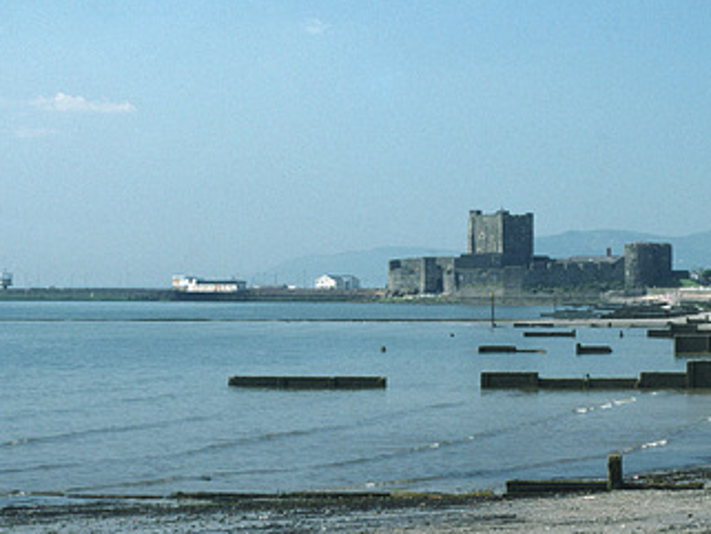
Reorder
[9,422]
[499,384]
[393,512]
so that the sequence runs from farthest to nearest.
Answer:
[499,384], [9,422], [393,512]

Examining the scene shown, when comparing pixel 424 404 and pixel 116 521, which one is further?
pixel 424 404

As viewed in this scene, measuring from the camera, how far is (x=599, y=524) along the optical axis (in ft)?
59.7

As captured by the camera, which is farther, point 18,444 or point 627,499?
point 18,444

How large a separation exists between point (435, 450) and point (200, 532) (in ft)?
50.4

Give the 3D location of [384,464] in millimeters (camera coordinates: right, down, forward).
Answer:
(783, 5238, 32212)

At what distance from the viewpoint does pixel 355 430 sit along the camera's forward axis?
1632 inches

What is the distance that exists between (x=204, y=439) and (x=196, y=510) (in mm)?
16010

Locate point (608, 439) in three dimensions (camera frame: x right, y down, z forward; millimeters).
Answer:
(7693, 5277, 36376)

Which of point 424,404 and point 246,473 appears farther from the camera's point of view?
point 424,404

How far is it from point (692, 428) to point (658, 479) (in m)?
13.8

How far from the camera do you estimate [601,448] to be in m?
34.1

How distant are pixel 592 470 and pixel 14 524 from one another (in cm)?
1378

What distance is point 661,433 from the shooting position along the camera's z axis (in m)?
37.8

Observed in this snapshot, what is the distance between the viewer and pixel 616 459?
23.7 metres

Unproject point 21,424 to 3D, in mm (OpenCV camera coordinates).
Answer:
(-12277, 5804, 45948)

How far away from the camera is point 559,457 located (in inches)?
1281

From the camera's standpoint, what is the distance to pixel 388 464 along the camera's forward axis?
32171 mm

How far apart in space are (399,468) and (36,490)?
8.80 meters

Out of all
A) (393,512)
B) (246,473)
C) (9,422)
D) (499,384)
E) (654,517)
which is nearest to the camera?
(654,517)

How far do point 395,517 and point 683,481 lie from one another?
23.2 ft

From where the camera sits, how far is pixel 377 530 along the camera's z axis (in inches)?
767

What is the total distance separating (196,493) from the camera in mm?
26343
